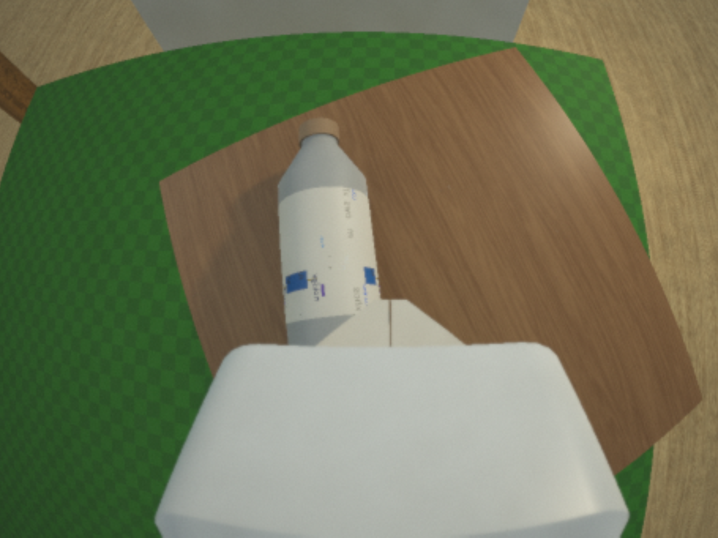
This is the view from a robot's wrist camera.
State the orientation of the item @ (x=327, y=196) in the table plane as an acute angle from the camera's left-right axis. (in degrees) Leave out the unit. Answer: 84
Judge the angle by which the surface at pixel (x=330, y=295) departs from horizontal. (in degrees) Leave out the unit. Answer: 6
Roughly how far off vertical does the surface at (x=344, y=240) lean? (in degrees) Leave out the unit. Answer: 62
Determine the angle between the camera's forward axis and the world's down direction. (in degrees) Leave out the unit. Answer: 12
